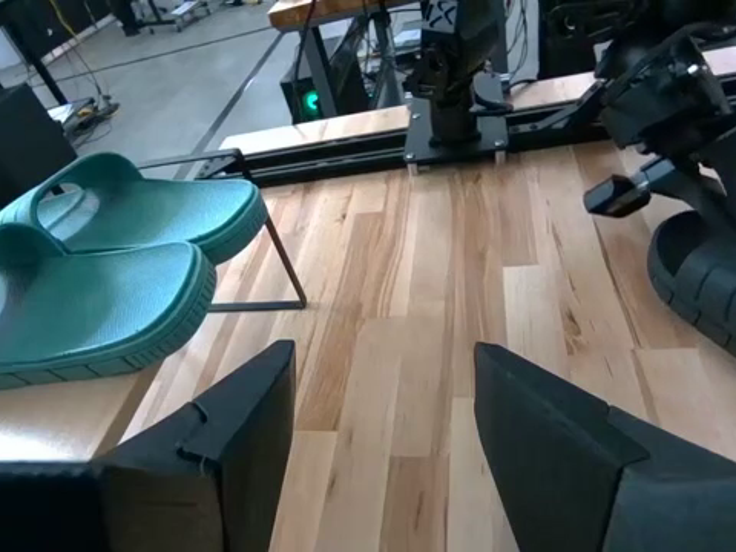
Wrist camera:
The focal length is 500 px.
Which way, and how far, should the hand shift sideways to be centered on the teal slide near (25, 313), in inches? left: 8.5 in
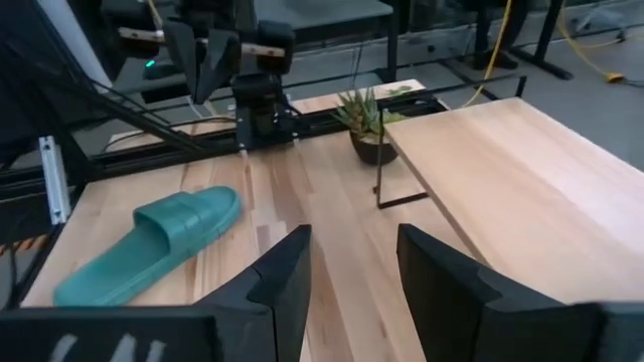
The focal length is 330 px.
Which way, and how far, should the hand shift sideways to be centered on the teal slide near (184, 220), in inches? left: 8.3 in
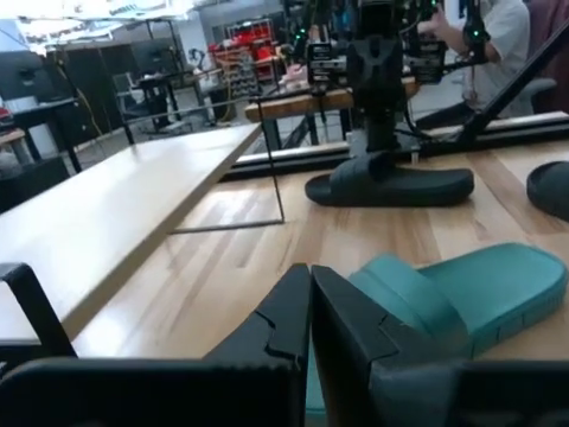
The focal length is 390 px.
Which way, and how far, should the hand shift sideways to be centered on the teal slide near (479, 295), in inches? right: 5.9 in
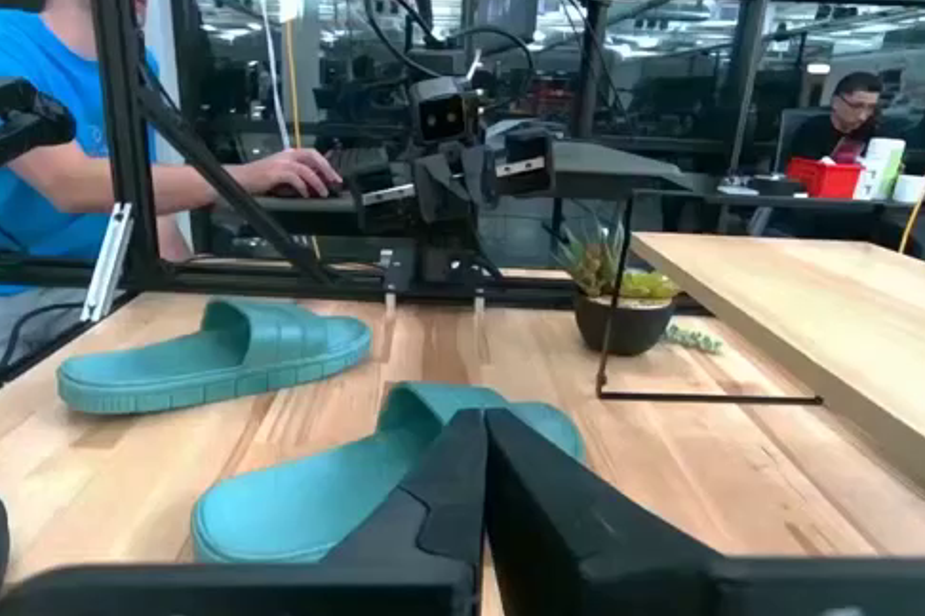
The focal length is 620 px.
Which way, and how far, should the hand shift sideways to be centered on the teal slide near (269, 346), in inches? left: 5.7 in
